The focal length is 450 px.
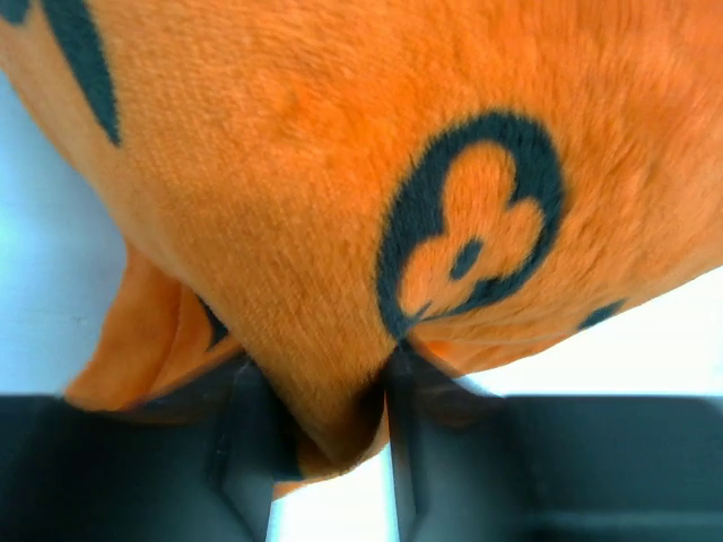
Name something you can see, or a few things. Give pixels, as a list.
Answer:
- pillowcase (340, 203)

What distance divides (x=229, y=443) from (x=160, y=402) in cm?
1.4

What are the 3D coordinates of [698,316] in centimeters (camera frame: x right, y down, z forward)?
(26.7, 3.2, 33.8)

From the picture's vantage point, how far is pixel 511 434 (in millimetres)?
36

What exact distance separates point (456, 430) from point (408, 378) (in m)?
0.047

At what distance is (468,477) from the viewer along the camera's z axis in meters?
0.050

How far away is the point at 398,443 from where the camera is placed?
9.3 cm

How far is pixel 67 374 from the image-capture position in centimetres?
18.3

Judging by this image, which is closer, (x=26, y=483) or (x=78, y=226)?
(x=26, y=483)

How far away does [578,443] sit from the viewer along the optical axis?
3.2 cm

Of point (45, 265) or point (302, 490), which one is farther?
point (302, 490)

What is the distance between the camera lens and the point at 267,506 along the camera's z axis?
0.111 m

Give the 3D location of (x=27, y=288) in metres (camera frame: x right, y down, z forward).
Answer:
(-0.130, 0.005, 0.175)

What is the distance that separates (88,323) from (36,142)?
0.074 meters

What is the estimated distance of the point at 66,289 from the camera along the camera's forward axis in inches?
7.10

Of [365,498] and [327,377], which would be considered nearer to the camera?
[327,377]

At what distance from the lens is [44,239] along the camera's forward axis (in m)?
0.176
